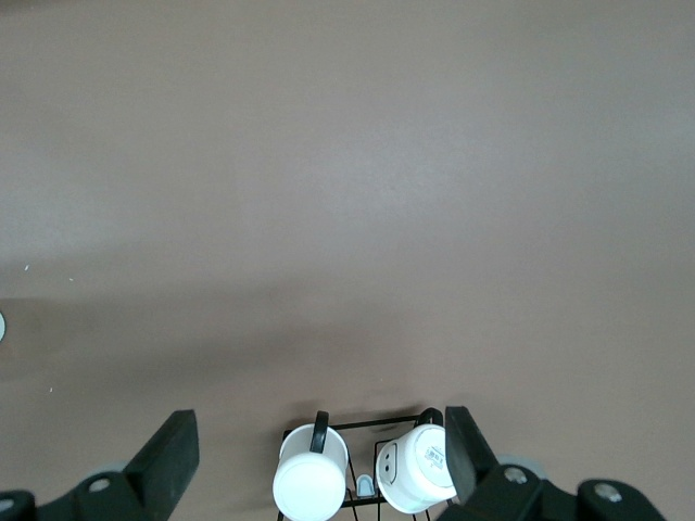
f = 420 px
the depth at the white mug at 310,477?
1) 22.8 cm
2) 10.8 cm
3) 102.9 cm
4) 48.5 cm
4
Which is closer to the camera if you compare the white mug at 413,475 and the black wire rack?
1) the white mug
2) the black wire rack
1
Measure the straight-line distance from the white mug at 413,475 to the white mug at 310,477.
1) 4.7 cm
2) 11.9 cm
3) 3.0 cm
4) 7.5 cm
2
